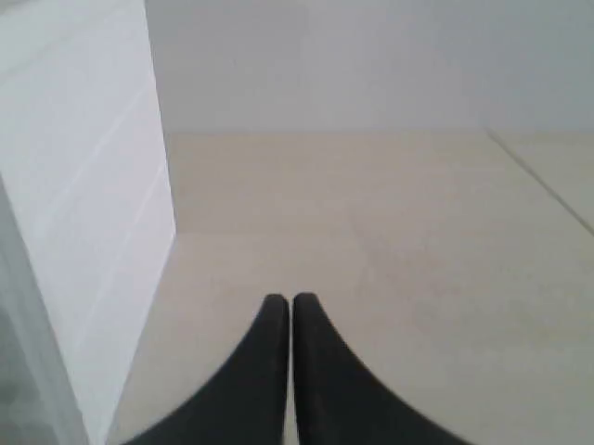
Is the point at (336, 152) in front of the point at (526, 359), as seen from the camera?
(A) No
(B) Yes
(A)
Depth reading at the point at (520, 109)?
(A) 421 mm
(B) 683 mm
(B)
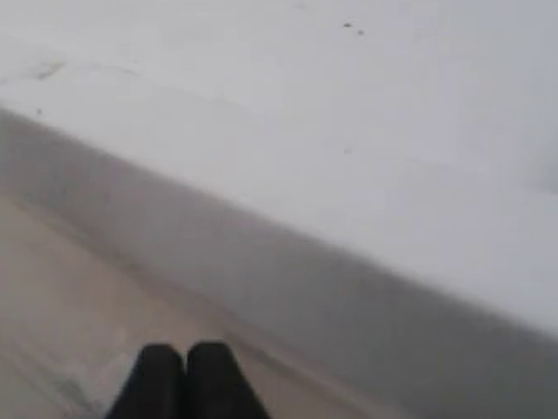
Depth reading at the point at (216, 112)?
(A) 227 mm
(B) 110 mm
(B)
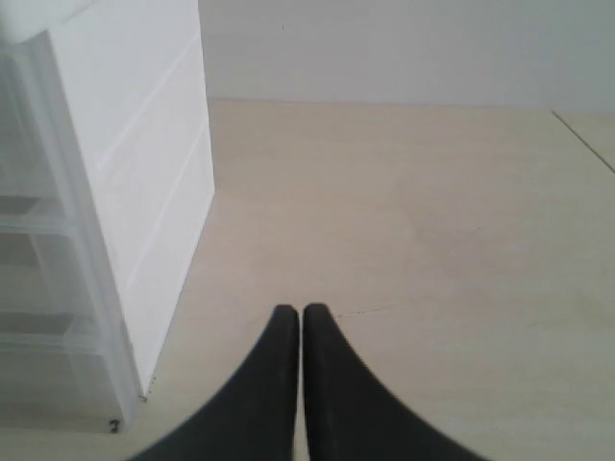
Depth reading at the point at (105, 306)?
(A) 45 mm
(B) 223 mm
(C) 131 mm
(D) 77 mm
(B)
